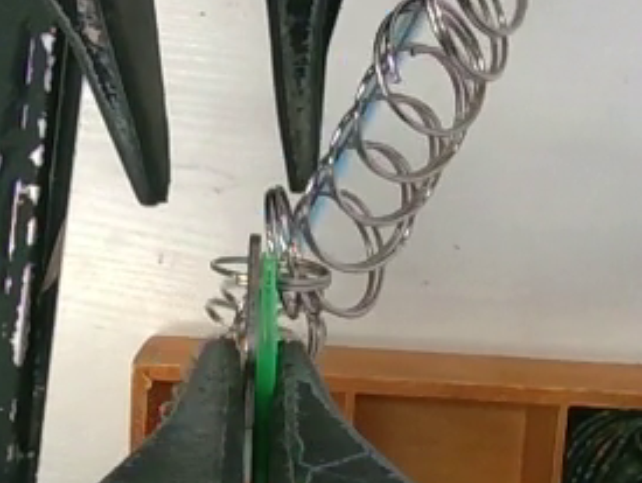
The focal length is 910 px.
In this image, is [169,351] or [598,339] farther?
[598,339]

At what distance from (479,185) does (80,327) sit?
0.188 metres

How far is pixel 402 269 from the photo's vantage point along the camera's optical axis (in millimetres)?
404

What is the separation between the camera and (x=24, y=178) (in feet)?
1.297

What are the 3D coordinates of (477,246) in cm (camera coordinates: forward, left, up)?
(40.3, -6.8, -0.2)

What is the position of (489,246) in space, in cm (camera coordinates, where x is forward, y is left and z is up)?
(40.3, -7.3, -0.2)

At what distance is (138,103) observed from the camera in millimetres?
165

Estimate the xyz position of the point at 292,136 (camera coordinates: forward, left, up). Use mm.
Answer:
(169, 5, 19)

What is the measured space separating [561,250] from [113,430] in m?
0.216

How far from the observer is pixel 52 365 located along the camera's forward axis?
1.338ft

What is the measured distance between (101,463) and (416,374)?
0.154 metres

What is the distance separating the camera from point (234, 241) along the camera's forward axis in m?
0.402

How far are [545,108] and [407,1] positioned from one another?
2.94 inches

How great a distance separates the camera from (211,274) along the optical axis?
0.404m

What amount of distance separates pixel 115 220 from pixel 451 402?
0.169 meters

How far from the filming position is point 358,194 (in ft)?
1.309

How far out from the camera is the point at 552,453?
0.369 metres

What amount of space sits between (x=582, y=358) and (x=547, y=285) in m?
0.037

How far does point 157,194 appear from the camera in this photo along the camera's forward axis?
0.178 meters
